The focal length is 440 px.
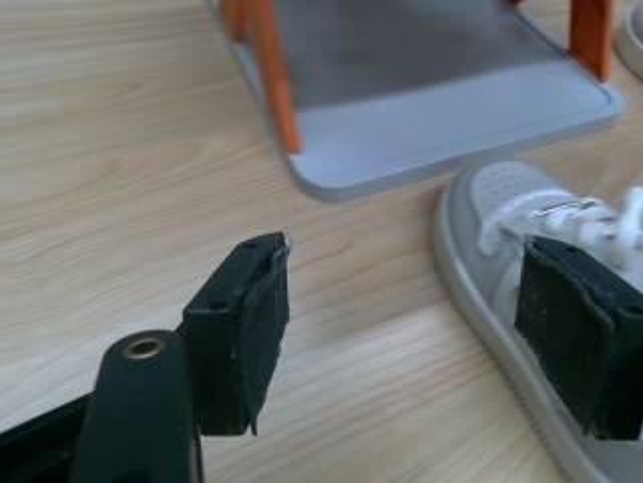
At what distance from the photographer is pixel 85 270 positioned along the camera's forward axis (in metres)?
0.20

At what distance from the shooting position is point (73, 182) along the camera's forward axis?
232 millimetres

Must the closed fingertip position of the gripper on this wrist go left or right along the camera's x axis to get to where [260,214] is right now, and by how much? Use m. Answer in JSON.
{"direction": "left", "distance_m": 0.051}

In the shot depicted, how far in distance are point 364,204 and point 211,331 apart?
177mm

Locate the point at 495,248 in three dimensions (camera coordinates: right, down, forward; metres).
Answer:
(0.073, 0.003, 0.177)

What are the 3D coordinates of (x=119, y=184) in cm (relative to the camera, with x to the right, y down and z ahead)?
(-10.3, -2.9, 23.3)

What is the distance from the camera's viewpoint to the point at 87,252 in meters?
0.21

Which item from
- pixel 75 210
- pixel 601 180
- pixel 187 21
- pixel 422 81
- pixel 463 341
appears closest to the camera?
pixel 463 341

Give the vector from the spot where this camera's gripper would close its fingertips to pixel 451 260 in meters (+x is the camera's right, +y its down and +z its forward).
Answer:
(0.039, 0.001, 0.084)

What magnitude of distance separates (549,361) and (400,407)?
0.10 metres

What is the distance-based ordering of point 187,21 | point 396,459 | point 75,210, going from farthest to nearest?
point 187,21 → point 75,210 → point 396,459

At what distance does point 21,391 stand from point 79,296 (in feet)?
0.13

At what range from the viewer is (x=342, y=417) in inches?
6.84

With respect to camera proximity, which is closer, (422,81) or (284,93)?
(284,93)

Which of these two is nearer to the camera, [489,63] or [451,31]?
[489,63]

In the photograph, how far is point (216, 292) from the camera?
0.07 m

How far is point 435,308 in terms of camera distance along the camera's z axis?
0.20 metres

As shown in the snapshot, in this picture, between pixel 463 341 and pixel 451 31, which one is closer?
pixel 463 341

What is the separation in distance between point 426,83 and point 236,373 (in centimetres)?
26.5

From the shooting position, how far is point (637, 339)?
0.205 feet

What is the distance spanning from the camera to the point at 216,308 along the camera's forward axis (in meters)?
0.07

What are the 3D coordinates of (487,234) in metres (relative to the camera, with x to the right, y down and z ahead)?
(0.071, -0.003, 0.180)

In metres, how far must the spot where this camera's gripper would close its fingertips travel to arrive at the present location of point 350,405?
0.09

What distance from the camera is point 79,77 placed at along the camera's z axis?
0.28 meters

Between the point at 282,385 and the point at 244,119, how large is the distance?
0.525 ft

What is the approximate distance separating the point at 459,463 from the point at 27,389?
168 millimetres

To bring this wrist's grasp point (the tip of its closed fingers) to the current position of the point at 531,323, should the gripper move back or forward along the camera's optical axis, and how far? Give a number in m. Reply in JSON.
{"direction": "back", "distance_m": 0.023}
